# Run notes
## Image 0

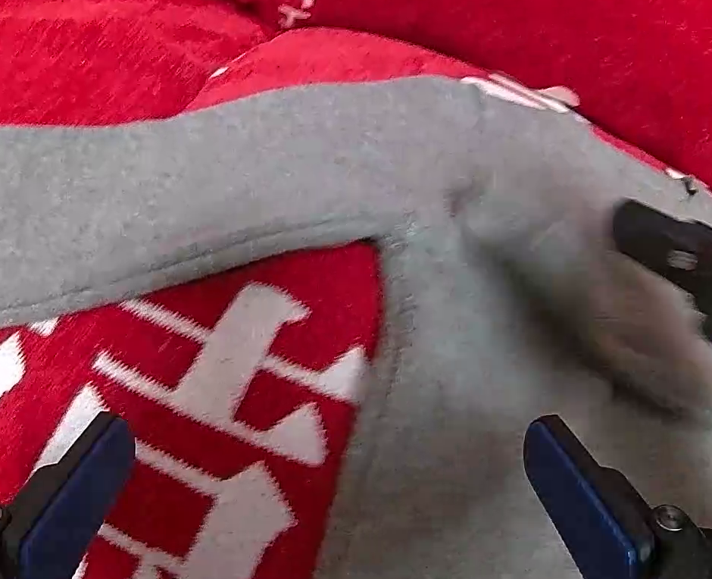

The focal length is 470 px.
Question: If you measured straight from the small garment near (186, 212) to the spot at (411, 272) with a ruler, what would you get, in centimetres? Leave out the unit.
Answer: 9.4

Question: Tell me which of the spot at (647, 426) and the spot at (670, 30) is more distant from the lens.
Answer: spot at (670, 30)

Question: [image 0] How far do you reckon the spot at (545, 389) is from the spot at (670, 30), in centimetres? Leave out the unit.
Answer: 32.9

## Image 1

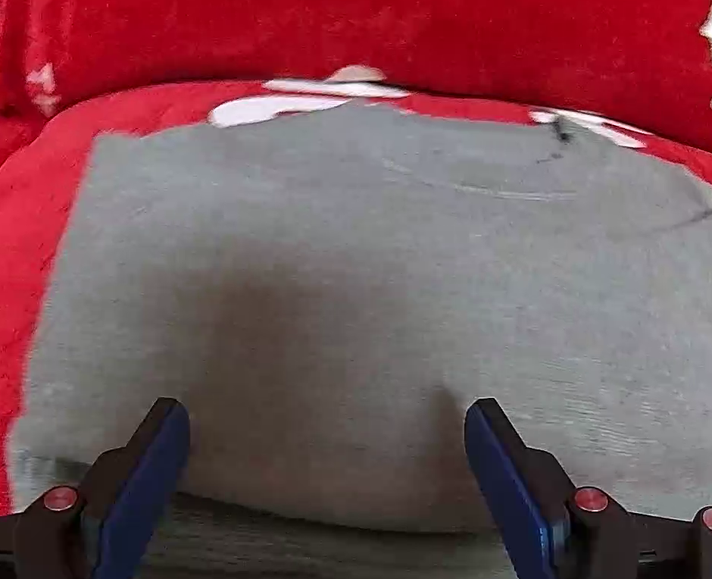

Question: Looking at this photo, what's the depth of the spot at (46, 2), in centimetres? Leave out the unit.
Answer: 22.6

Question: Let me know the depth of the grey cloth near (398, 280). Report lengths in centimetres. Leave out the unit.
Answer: 18.3

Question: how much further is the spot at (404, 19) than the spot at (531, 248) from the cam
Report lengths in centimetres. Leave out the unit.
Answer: 5.3

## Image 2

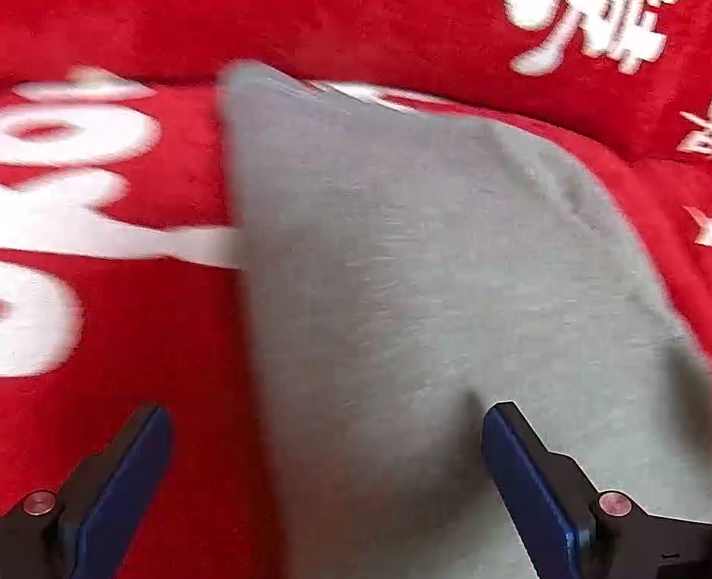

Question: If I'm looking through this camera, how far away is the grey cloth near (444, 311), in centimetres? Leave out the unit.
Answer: 15.6

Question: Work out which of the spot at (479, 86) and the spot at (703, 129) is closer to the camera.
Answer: spot at (479, 86)

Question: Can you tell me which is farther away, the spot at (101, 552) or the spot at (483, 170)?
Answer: spot at (483, 170)

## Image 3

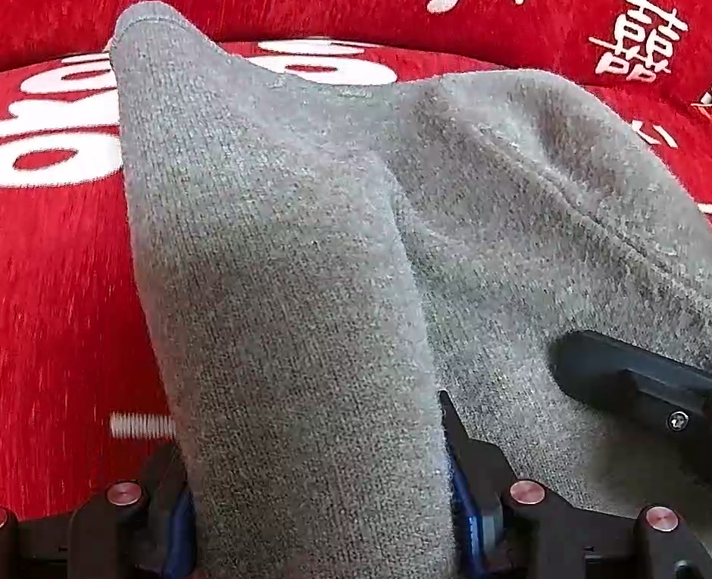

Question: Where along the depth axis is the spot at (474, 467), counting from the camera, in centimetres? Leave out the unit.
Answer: 8.9

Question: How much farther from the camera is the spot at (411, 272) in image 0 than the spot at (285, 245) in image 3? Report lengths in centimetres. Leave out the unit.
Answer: 6.6

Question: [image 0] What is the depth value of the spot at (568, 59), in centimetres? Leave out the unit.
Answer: 33.1

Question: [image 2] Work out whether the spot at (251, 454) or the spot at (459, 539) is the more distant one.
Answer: spot at (251, 454)

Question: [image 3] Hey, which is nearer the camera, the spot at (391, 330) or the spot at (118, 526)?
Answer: spot at (118, 526)

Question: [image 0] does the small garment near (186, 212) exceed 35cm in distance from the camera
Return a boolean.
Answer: False

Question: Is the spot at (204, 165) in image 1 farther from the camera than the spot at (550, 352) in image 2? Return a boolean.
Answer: True

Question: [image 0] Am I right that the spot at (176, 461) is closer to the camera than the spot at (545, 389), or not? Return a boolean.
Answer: True

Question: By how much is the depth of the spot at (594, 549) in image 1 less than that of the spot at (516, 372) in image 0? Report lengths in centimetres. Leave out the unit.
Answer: 10.5

